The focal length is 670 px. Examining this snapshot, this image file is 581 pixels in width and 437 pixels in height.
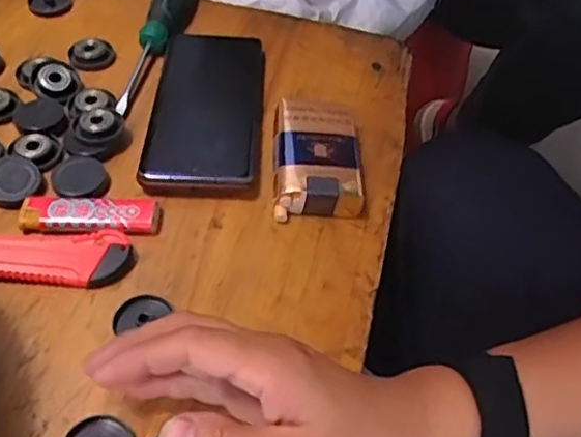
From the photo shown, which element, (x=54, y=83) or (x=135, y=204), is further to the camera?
(x=54, y=83)

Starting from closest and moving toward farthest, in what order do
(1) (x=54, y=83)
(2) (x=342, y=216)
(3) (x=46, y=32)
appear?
(2) (x=342, y=216) → (1) (x=54, y=83) → (3) (x=46, y=32)

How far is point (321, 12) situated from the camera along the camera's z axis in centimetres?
61.4

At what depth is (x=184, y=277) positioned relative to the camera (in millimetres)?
390

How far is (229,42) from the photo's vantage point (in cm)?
52.1

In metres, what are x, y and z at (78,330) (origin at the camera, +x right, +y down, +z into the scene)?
(-0.114, 0.060, 0.364)

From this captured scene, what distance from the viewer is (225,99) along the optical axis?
1.590ft

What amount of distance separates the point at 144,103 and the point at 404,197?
0.193 metres

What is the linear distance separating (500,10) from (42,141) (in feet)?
1.960

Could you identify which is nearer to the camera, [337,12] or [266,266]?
[266,266]

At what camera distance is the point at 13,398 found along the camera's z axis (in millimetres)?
337

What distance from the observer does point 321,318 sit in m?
0.381

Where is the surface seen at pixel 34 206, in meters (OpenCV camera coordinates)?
(-0.153, -0.007, 0.404)

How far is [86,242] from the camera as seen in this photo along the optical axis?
39.1 centimetres

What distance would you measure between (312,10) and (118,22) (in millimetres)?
175

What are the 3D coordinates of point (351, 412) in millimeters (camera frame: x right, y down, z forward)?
(25, 80, 278)

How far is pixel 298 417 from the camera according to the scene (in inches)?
10.76

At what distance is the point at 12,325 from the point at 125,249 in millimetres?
71

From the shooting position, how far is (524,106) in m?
0.947

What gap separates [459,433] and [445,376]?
2.8cm

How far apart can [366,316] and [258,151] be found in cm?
14.1

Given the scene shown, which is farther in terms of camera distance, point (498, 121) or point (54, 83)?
point (498, 121)

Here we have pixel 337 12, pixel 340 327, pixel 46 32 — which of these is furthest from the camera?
pixel 337 12
